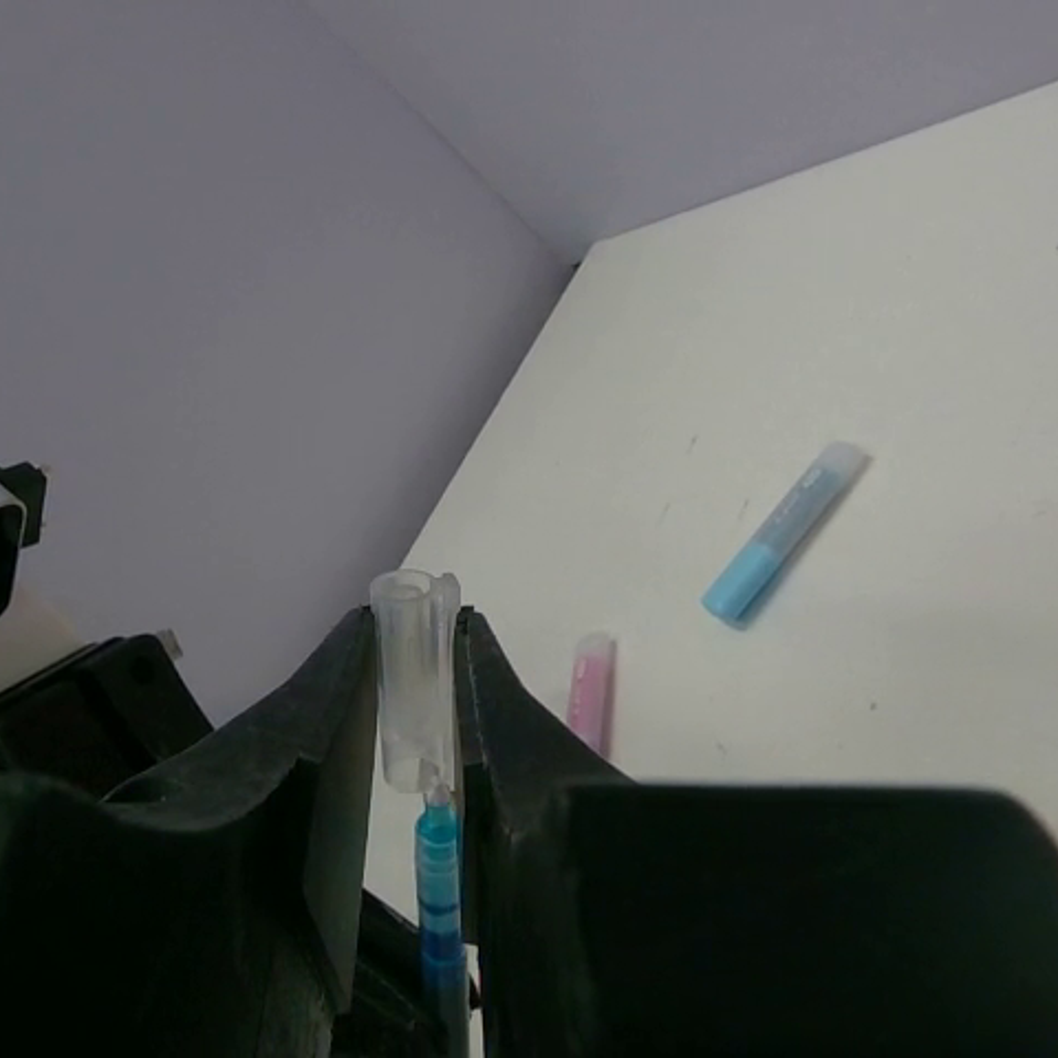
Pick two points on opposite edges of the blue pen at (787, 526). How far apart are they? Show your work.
Actual size: about 11.9 cm
Edges: (716, 614), (853, 446)
Size in pixels = sqrt((853 - 716)^2 + (614 - 446)^2) = 217 px
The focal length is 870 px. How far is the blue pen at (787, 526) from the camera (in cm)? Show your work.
Distance = focal length * actual size / size in pixels = 870 * 11.9 / 217 = 47.7 cm
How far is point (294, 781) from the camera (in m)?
0.077
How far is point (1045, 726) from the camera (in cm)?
32.4
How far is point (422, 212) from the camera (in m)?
0.873
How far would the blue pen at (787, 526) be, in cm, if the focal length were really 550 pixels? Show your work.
Distance = focal length * actual size / size in pixels = 550 * 11.9 / 217 = 30.2 cm
